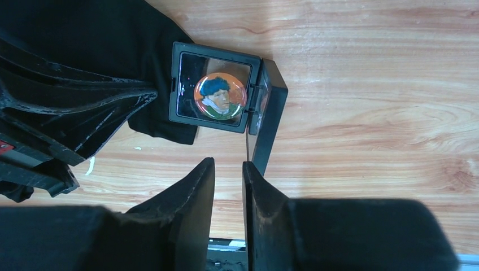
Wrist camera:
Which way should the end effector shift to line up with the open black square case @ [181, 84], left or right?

Left.

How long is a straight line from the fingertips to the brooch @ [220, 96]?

6.9 centimetres.

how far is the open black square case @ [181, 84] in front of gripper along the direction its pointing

7.6 centimetres.

